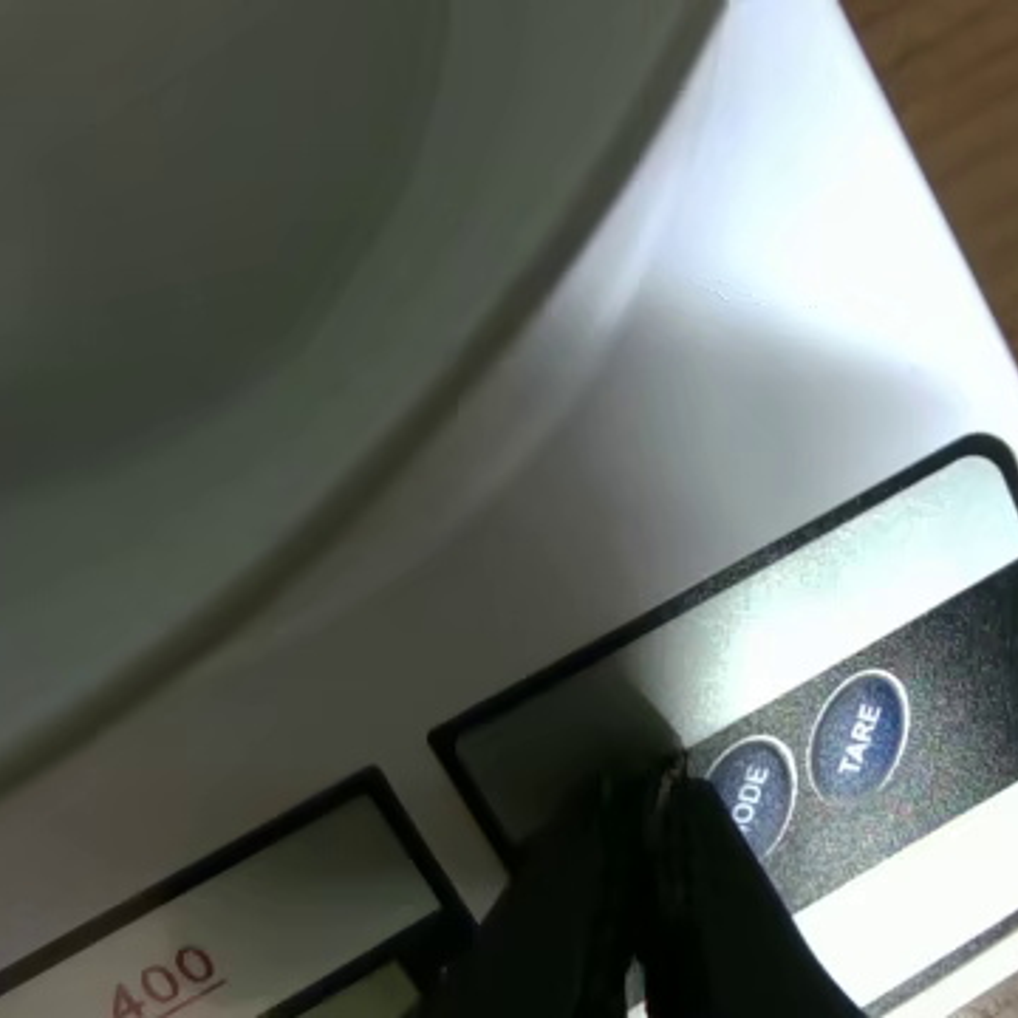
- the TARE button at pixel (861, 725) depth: 0.100 m
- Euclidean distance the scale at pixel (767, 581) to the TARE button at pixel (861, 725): 0.020 m
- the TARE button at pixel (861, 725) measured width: 0.011 m
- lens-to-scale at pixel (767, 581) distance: 0.097 m
